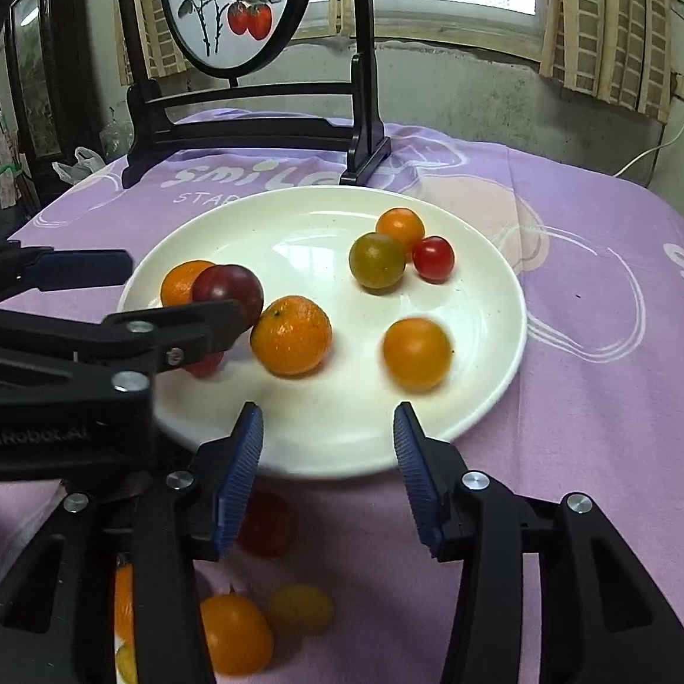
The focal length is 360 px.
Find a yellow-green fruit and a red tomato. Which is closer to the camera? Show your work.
Yellow-green fruit: at (299, 608), depth ≈ 11.0 cm
Red tomato: at (433, 257), depth ≈ 23.8 cm
Comparison: 11.0 < 23.8
Answer: yellow-green fruit
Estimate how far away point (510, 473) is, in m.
0.156
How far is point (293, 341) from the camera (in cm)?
18.1
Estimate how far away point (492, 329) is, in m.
0.203
